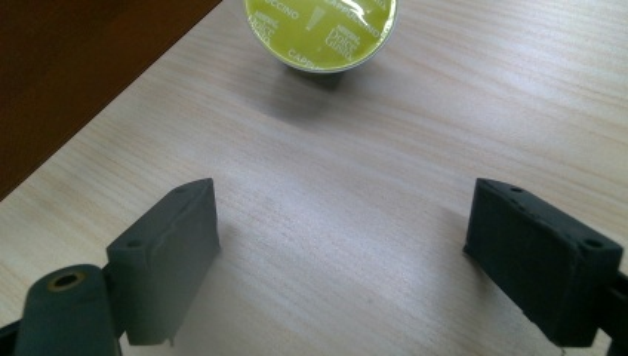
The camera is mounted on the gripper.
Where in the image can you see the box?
I can't find the box in this picture.
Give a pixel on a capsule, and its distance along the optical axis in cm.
319,28, 10.5 centimeters
